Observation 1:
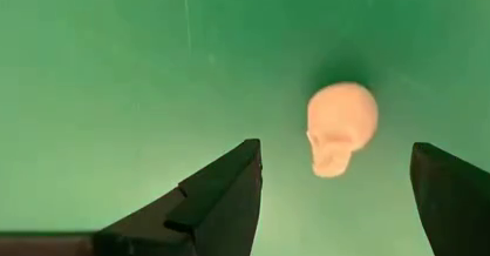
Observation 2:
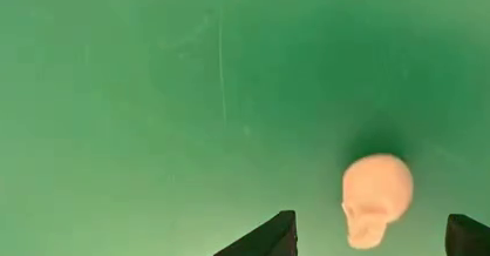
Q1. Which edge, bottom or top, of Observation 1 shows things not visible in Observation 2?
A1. bottom

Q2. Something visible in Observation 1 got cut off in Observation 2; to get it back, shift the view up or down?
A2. down

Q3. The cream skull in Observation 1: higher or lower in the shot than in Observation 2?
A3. higher

